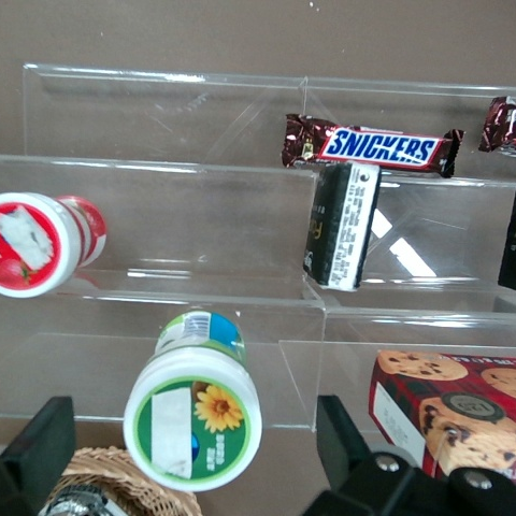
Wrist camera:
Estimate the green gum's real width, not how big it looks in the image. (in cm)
about 5.3 cm
